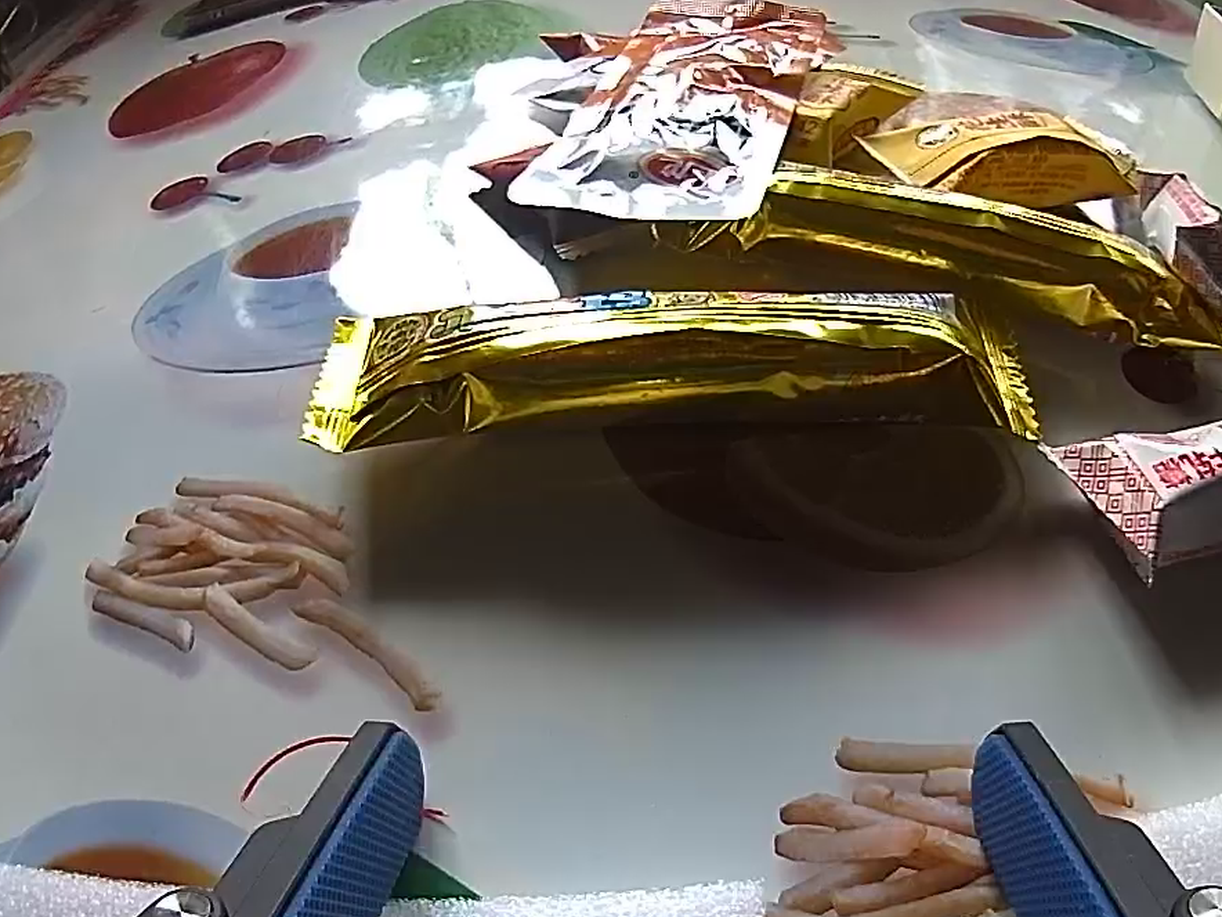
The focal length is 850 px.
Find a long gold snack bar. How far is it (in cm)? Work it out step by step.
Pixel: (629, 356)
Edge pixels: (667, 292), (670, 420)
Size in pixels = √((670 − 667)² + (420 − 292)²) = 128 px
Physical size ≈ 2.2 cm
Distance = focal length × physical size ÷ size in pixels = 850 × 2.2 ÷ 128 = 14.6 cm
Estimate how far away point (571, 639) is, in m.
0.134
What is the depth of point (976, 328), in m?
0.158
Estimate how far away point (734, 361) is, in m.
0.142
